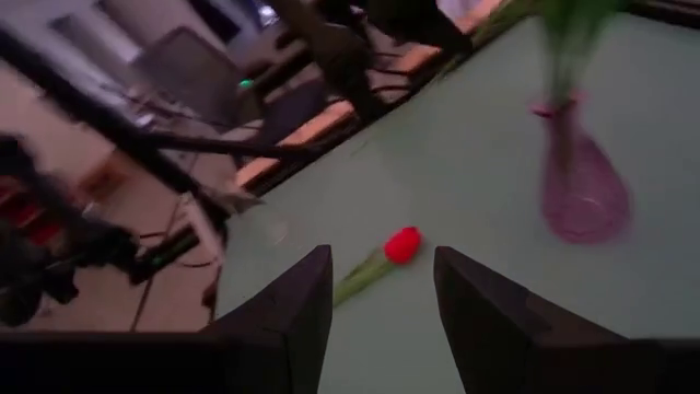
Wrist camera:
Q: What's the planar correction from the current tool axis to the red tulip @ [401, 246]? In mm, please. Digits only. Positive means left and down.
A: -43, 133
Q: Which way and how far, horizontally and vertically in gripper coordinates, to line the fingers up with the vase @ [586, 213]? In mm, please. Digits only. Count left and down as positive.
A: -184, 60
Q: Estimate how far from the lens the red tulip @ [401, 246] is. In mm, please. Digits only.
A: 395
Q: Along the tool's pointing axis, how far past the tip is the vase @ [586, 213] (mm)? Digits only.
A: 175
